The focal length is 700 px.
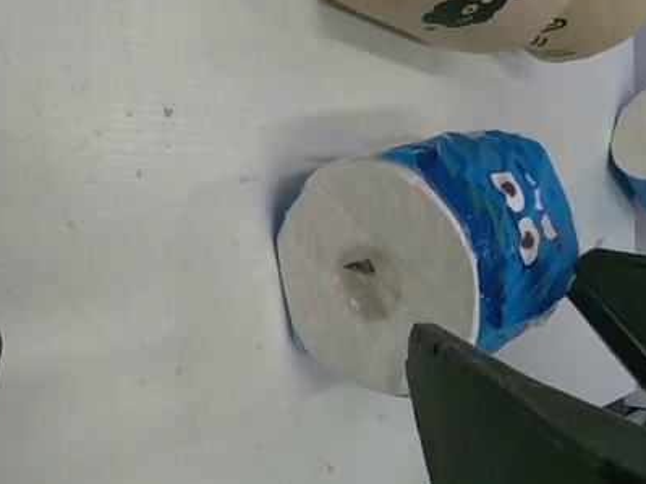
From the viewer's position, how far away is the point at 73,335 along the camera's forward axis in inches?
10.55

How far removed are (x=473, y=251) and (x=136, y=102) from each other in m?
0.15

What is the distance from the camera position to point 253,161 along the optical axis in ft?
1.13

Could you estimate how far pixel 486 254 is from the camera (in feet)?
0.96

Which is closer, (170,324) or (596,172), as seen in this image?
(170,324)

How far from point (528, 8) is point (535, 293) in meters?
0.16

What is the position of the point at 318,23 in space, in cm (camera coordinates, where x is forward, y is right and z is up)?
(37.9, -0.4, 11.7)

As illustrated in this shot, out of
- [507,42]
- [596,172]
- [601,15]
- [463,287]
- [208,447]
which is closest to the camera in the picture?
[463,287]

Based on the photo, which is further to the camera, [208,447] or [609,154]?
[609,154]

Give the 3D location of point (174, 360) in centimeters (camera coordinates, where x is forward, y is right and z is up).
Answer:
(30.6, -6.7, -5.3)

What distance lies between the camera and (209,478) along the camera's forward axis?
32.2 centimetres

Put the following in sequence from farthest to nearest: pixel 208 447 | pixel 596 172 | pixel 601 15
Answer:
pixel 596 172
pixel 601 15
pixel 208 447

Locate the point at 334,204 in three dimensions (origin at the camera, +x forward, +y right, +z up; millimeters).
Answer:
(322, 4, 17)

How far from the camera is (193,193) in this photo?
315 millimetres

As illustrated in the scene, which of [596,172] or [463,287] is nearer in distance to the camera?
[463,287]

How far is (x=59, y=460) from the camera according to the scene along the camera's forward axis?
0.26m

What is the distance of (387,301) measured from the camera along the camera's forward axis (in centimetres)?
31.6

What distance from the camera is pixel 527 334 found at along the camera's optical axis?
564 millimetres

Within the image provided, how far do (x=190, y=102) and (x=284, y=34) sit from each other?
7.4 cm

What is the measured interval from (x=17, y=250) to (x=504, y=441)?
0.20 metres

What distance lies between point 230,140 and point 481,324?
140mm

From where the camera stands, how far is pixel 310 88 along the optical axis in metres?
0.38

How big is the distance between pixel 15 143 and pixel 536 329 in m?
0.44
